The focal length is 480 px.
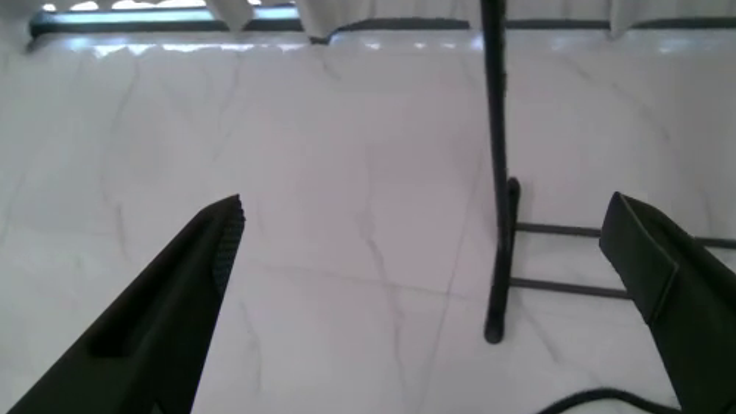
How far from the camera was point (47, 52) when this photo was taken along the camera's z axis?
192.4 centimetres

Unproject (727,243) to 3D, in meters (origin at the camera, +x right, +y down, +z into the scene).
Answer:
(0.734, 0.075, 0.931)

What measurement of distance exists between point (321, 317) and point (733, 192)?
37.00 inches

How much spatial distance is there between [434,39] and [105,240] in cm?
112.3

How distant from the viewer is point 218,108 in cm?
152.6

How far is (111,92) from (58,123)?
204mm

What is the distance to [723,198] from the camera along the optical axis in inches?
39.13

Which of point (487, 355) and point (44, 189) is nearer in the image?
point (487, 355)

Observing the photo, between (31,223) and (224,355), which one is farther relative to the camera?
(31,223)

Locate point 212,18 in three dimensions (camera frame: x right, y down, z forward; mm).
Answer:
(-541, -661, 1709)

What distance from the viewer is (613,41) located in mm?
1308

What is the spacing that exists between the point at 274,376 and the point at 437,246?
1.496ft

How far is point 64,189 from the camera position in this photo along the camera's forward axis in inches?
58.35

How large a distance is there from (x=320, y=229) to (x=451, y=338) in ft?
1.388

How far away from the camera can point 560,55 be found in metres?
1.328

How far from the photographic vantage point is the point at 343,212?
47.31 inches

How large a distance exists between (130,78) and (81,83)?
0.671 feet

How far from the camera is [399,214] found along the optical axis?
3.811ft

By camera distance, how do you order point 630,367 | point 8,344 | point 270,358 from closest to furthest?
point 630,367 < point 270,358 < point 8,344

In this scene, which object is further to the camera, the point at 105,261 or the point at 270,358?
the point at 105,261

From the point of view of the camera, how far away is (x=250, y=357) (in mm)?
1042

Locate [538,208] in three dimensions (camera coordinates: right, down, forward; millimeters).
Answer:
(394, 4, 1084)

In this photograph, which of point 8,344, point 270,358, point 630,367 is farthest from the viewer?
point 8,344
